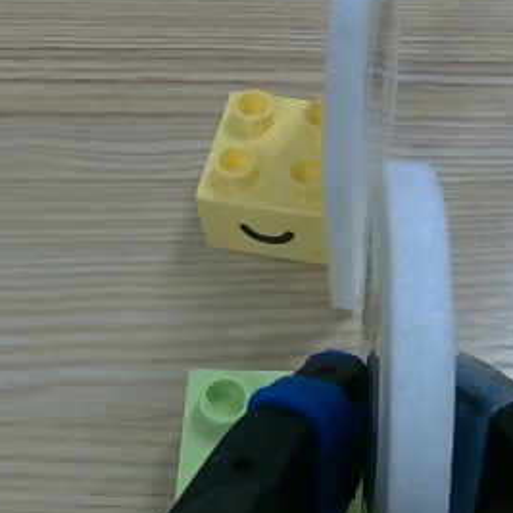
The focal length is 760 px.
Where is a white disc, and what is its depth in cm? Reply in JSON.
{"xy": [408, 310], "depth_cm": 11.3}
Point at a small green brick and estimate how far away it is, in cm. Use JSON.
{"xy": [216, 398], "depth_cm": 15.8}
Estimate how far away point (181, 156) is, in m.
0.20
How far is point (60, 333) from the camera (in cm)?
17.9
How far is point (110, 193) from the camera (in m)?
0.20
